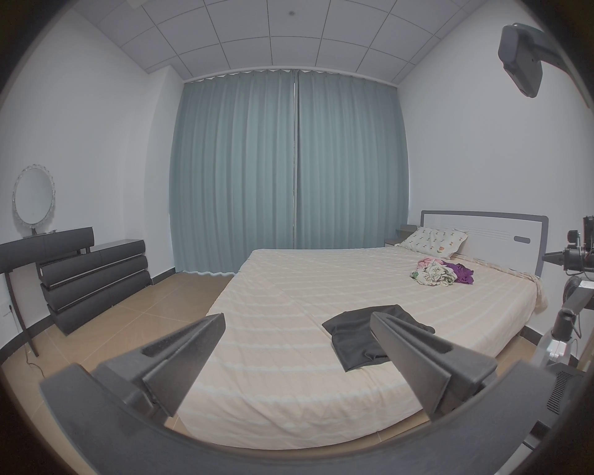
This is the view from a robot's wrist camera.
<question>Distance of the point at <234, 256> from the lens, in m? Number only.</question>
<answer>1.99</answer>
<question>Depth reading at the point at <294, 94>, in m? Number only.</question>
<answer>1.70</answer>
<question>whats closer to the camera the point at <355, 276> or the point at <336, 133></question>
<answer>point at <355, 276></answer>
<question>For this image, determine the depth of the point at <241, 118>. I need it in m. Number only.</question>
<answer>1.71</answer>
<question>What's the range from the camera to the point at <236, 233>, in m? Number only.</question>
<answer>1.94</answer>
<question>Tell me the distance from the viewpoint to the point at <407, 170>. I need it in m. Number only.</question>
<answer>1.92</answer>
<question>How far is the point at <355, 276> to the point at <407, 170>, in m? Number only.</question>
<answer>2.01</answer>
